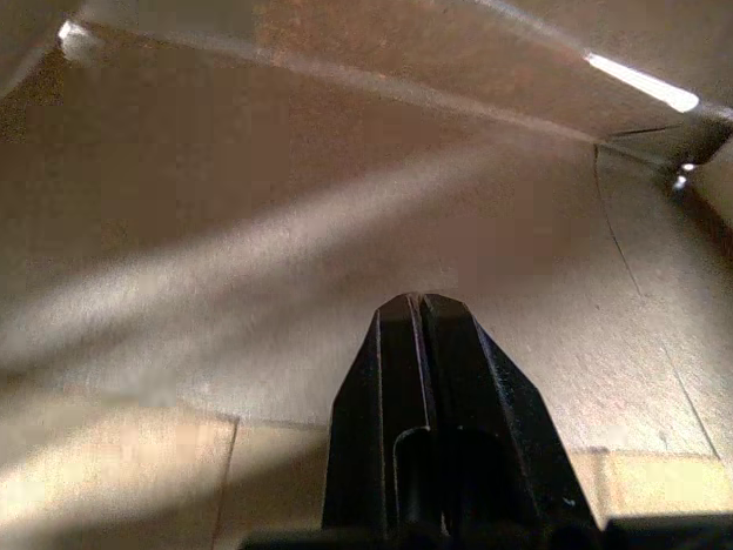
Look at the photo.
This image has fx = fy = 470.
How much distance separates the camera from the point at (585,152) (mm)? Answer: 144 mm
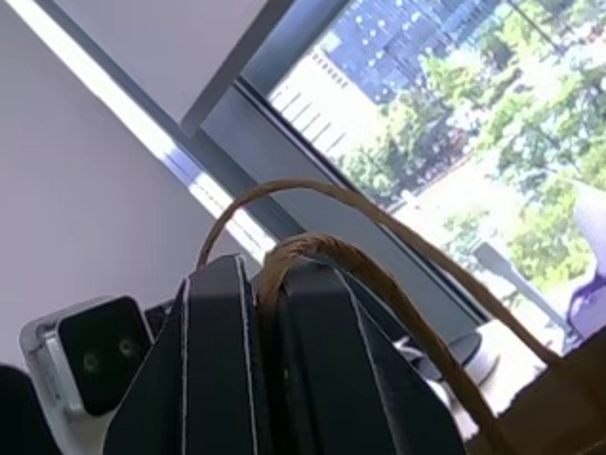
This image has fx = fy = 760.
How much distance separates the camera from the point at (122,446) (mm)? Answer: 68 mm
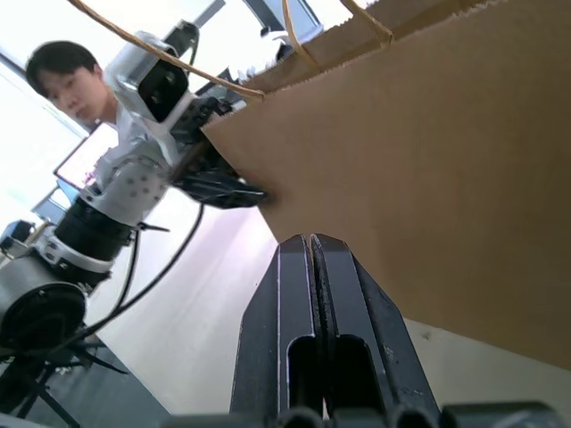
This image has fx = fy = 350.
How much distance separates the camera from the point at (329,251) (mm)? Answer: 80 mm
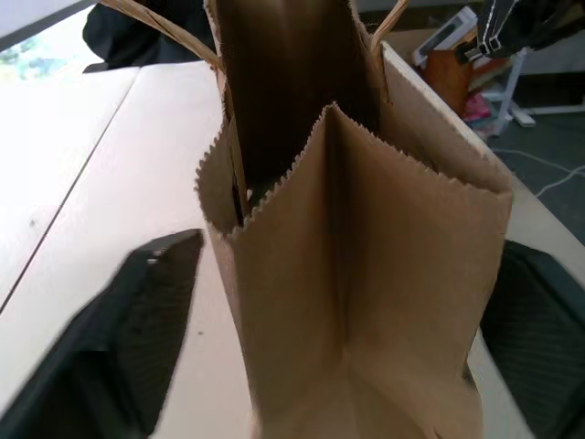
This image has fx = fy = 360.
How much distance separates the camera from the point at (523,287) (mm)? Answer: 67 mm
